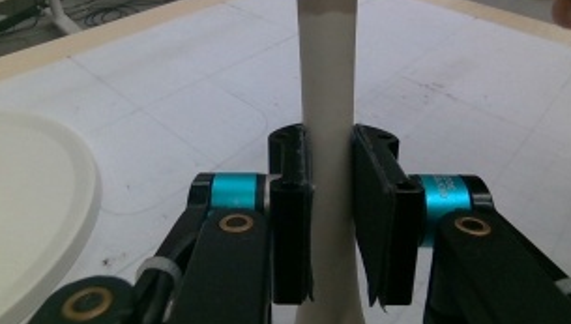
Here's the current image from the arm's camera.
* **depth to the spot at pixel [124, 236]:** 24 centimeters.
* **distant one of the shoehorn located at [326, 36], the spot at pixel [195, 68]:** The spot at pixel [195, 68].
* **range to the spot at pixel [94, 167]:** 27 centimeters.
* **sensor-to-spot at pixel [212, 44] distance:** 43 centimeters.
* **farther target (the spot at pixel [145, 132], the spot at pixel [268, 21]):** The spot at pixel [268, 21].
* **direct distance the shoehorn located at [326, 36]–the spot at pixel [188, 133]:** 24 centimeters.
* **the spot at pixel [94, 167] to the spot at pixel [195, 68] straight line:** 15 centimeters.
